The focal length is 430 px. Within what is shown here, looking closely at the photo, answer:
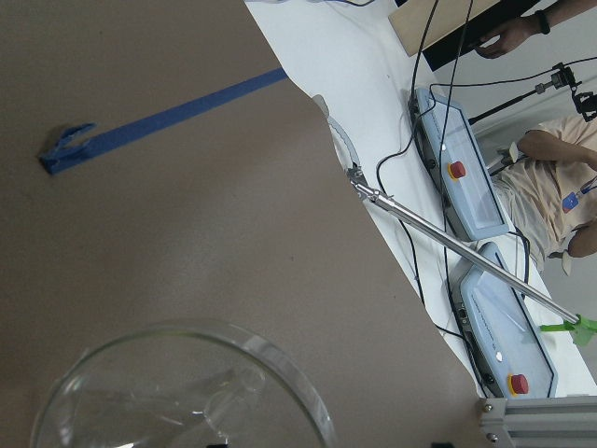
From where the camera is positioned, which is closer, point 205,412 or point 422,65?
point 205,412

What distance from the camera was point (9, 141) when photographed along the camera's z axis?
7.70 inches

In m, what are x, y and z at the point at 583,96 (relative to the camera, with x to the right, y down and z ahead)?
(0.639, -0.290, 0.966)

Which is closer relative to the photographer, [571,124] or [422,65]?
[422,65]

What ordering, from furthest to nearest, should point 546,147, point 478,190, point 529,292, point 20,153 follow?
point 546,147 > point 478,190 > point 529,292 > point 20,153

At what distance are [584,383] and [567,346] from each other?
9.7 centimetres

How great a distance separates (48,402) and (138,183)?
11.3cm

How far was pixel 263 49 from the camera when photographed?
0.35 meters

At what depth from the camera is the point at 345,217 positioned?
360mm

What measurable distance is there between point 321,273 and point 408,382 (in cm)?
12.1

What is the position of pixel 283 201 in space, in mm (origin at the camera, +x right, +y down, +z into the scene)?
(-11, -18, 313)

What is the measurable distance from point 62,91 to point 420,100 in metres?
0.66

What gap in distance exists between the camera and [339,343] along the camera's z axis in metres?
0.31

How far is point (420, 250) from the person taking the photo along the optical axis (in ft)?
2.12

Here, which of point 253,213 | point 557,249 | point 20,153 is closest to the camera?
point 20,153

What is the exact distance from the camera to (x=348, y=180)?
37.8 cm

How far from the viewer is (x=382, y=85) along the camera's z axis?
28.94 inches

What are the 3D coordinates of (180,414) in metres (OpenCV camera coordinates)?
(-0.056, 0.090, 0.206)

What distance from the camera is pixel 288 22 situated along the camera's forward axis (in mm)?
582

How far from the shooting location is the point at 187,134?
0.886 feet

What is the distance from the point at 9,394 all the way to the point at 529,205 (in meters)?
1.78

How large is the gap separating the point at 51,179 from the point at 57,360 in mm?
83

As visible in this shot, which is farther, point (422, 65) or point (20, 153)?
point (422, 65)
